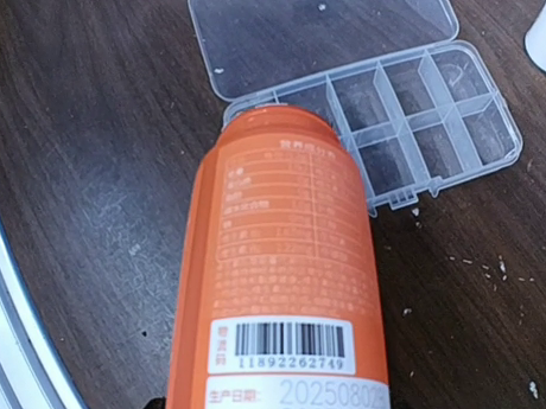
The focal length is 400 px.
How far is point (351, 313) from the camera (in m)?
0.08
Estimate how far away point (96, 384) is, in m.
0.17
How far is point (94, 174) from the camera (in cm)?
19.8
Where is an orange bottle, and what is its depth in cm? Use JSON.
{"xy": [279, 404], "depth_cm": 6.3}
